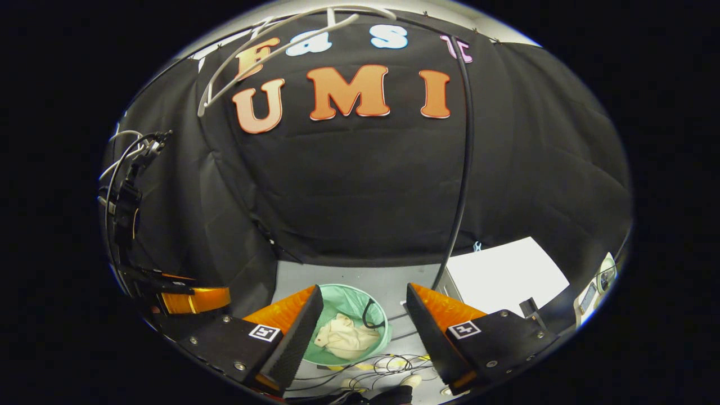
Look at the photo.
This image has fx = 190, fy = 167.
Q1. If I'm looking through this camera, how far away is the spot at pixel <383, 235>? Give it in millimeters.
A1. 1027 millimeters

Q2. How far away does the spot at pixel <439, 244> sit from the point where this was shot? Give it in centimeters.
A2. 108.7 centimeters

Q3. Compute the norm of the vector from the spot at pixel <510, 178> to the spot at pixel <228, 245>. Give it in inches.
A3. 73.1 inches

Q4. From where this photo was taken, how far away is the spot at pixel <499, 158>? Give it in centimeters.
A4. 85.1 centimeters

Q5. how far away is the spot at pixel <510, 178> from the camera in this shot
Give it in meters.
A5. 0.905 meters

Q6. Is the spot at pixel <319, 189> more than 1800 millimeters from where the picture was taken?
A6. no

